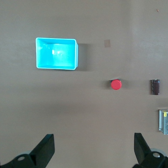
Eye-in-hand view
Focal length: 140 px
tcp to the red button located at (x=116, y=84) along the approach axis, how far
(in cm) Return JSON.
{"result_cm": 33.0}
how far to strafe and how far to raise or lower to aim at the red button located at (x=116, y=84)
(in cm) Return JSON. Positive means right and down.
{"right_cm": 5.6, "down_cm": -3.6}
